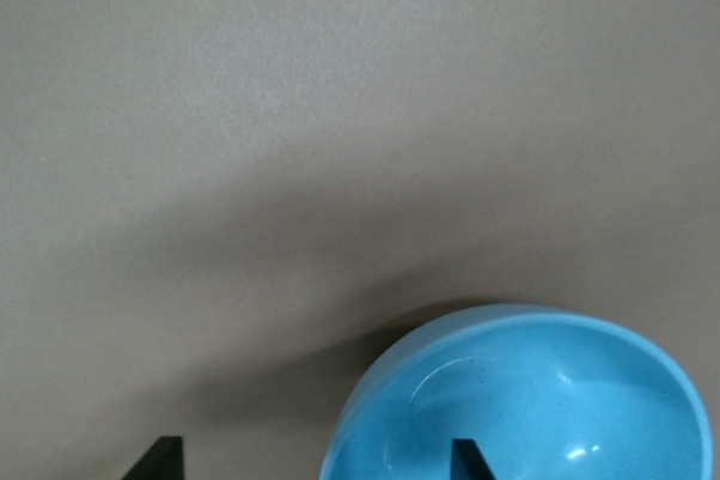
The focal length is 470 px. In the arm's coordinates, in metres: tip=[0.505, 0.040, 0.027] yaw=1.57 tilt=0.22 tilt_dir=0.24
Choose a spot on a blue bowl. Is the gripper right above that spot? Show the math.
Blue bowl: pixel (584, 413)
Spot straight below the gripper: (319, 449)
Offset right in the image ≈ 0.108 m
Offset up in the image ≈ -0.003 m
Image right, in the arm's axes = (cos(yaw), sin(yaw)) = (cos(1.57), sin(1.57)) = (0.001, 1.000)
Image up, in the arm's axes = (-sin(yaw), cos(yaw)) = (-1.000, 0.001)
Move = offset right * image right + offset up * image up = 0.108 * (0.001, 1.000) + (-0.003) * (-1.000, 0.001) = (0.003, 0.108) m
New position = tip + move = (0.505, 0.040) + (0.003, 0.108) = (0.508, 0.148) m
Length of the move = sqrt(0.003^2 + 0.108^2) = 0.108 m
Lined up (within 0.02 m)? 0.108 >= 0.02, so no
